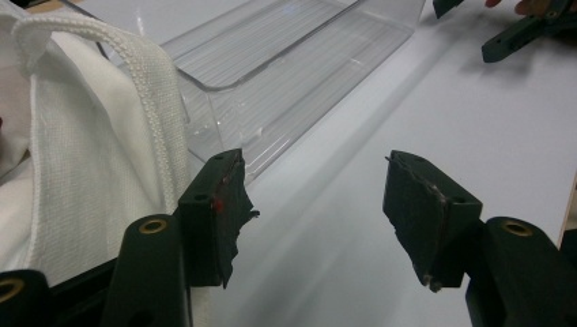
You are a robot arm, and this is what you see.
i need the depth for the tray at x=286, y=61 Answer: 27.1 centimeters.
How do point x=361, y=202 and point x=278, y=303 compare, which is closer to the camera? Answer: Point x=278, y=303.
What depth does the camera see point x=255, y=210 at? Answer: 17.8 centimeters.
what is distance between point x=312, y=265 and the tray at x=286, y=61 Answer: 18.6 centimeters.
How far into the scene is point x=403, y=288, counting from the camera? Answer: 15.1 centimeters.
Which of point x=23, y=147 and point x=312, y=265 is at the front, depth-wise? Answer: Point x=312, y=265.
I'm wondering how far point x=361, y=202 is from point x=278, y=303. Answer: 7.6 centimeters.
